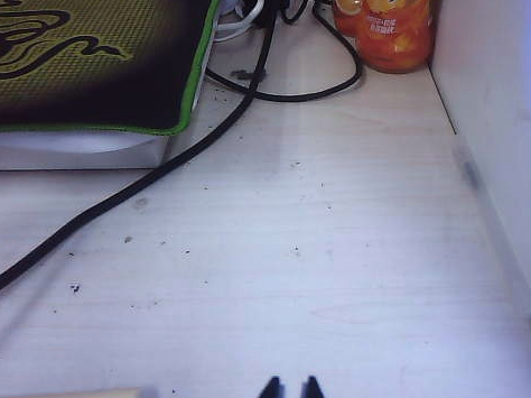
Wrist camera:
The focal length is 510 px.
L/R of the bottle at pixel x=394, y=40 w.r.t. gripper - Right.
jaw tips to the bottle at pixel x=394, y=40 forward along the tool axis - 0.36 meters.
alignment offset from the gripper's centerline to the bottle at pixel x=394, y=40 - Right by 0.05 meters, down by 0.04 meters.
